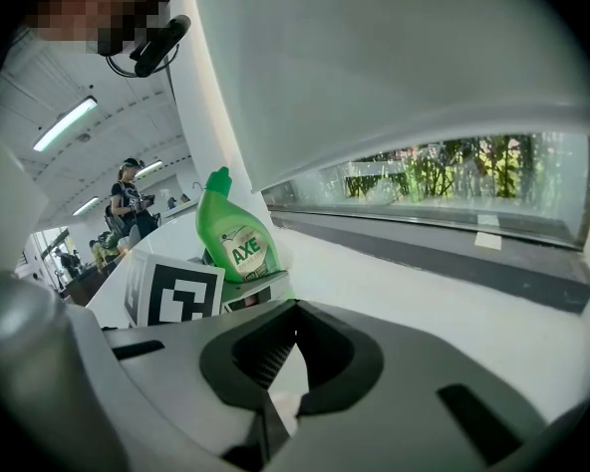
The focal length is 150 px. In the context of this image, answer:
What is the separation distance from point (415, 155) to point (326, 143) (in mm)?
224

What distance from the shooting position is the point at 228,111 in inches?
16.39

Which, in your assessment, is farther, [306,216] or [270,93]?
[306,216]

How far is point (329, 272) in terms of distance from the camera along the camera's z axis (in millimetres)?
306

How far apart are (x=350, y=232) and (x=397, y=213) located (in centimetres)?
11.7

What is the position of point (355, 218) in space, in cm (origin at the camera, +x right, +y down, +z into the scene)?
(15.7, -4.5, 37.5)

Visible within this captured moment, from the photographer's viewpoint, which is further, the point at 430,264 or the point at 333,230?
the point at 333,230

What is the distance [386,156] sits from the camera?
11.52 inches

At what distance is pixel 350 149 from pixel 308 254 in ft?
0.971

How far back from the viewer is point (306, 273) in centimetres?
33.5

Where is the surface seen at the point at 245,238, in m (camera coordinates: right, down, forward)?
(-0.060, 0.003, 0.179)

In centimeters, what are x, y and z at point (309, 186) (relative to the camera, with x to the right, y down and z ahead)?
(6.2, -21.1, 62.3)

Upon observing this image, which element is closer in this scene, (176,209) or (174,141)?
(176,209)

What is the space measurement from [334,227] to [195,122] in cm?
62.8

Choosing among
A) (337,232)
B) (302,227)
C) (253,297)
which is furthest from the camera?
(302,227)

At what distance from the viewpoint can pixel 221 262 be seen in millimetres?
170

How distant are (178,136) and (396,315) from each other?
184.64 inches

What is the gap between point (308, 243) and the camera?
0.453 metres

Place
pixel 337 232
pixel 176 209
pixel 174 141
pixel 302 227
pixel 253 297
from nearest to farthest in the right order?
1. pixel 253 297
2. pixel 337 232
3. pixel 302 227
4. pixel 176 209
5. pixel 174 141

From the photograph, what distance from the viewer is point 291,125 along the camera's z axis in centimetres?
20.1

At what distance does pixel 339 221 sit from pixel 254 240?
0.907ft

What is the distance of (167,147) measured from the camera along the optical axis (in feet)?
8.932

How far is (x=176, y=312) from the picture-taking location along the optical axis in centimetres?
9.4
